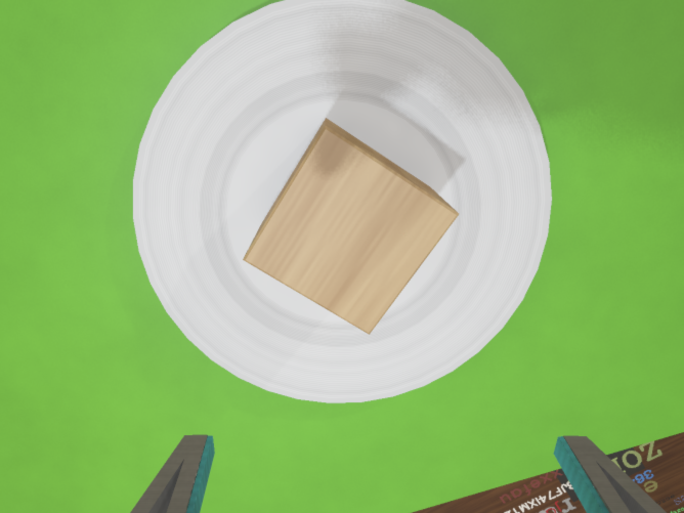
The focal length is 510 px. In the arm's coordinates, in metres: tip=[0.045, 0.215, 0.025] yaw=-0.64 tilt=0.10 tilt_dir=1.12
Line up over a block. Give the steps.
Block: at (349, 228)
Where the gripper would land: (353, 251)
Error right in the image ≈ -0.002 m
Error up in the image ≈ 0.009 m
Image right, in the arm's axes = (cos(yaw), sin(yaw)) = (cos(-0.64), sin(-0.64)) = (0.802, -0.597)
Image up, in the arm's axes = (-sin(yaw), cos(yaw)) = (0.597, 0.802)
Move = error right × image right + error up × image up = -0.002 × (0.802, -0.597) + 0.009 × (0.597, 0.802) = (0.004, 0.008) m
Target = tip + move = (0.045, 0.215) + (0.004, 0.008) = (0.049, 0.223) m
Length of the move = √(0.004² + 0.008²) = 0.009 m
Lined up before the move (within 0.02 m)? 0.009 < 0.02, so yes
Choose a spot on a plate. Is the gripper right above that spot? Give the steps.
Plate: at (256, 142)
Where the gripper would land: (353, 251)
Error right in the image ≈ -0.045 m
Error up in the image ≈ 0.036 m
Image right, in the arm's axes = (cos(yaw), sin(yaw)) = (cos(-0.64), sin(-0.64)) = (0.802, -0.597)
Image up, in the arm's axes = (-sin(yaw), cos(yaw)) = (0.597, 0.802)
Move = error right × image right + error up × image up = -0.045 × (0.802, -0.597) + 0.036 × (0.597, 0.802) = (-0.015, 0.056) m
Target = tip + move = (0.045, 0.215) + (-0.015, 0.056) = (0.030, 0.271) m
Length of the move = √((-0.015)² + 0.056²) = 0.058 m
Lined up (within 0.02 m)? 0.058 ≥ 0.02, so no
